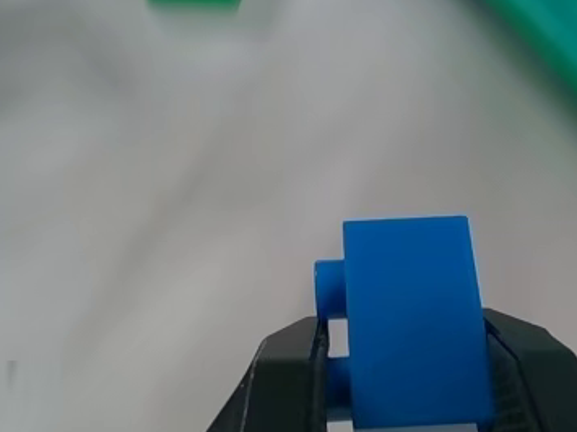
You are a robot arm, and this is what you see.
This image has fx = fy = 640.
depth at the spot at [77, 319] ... 17.1cm
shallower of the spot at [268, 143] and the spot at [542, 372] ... The spot at [542, 372]
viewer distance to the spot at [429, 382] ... 8.1cm
